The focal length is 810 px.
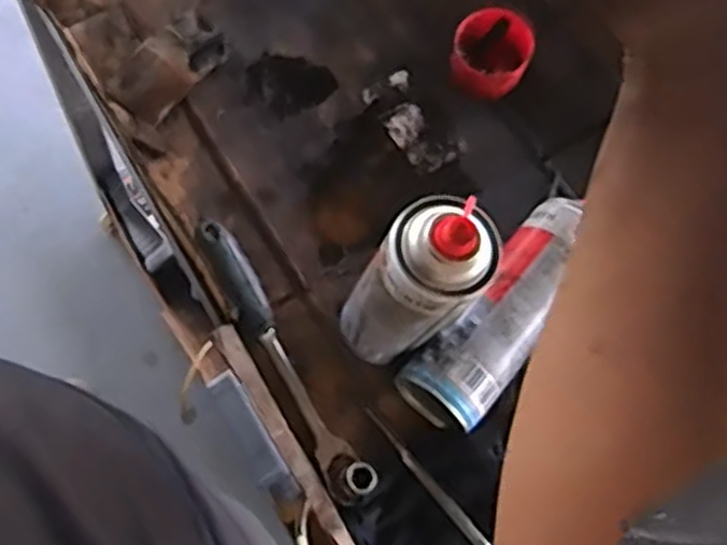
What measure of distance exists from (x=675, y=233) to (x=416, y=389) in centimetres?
34.5

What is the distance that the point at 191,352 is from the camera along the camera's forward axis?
52.04 inches

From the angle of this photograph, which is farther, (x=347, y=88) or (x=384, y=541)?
(x=347, y=88)

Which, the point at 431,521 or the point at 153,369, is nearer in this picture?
the point at 431,521

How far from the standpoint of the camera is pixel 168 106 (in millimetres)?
685

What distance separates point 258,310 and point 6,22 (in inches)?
48.54

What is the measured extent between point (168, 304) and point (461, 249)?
95.4cm

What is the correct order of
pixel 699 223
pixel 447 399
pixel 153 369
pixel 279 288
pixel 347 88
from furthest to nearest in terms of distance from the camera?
pixel 153 369 → pixel 347 88 → pixel 279 288 → pixel 447 399 → pixel 699 223

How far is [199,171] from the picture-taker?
2.222 ft

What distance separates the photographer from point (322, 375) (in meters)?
0.641

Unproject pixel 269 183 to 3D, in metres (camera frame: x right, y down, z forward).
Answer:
(-0.082, -0.078, 0.694)

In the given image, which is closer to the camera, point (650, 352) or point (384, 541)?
point (650, 352)

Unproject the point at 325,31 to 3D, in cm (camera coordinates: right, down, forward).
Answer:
(-3.5, -22.2, 73.6)

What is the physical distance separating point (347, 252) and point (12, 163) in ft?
3.445

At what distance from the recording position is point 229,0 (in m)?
0.738

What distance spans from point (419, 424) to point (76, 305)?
3.105ft

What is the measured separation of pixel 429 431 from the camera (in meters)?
0.631

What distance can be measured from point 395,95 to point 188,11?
0.209m

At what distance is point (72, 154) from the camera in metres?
1.460

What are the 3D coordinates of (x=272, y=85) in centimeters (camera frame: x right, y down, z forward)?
(-8.2, -17.0, 71.9)

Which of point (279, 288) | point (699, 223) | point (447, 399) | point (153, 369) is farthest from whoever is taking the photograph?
point (153, 369)

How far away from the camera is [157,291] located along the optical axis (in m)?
1.345

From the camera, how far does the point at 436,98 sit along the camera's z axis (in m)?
0.735
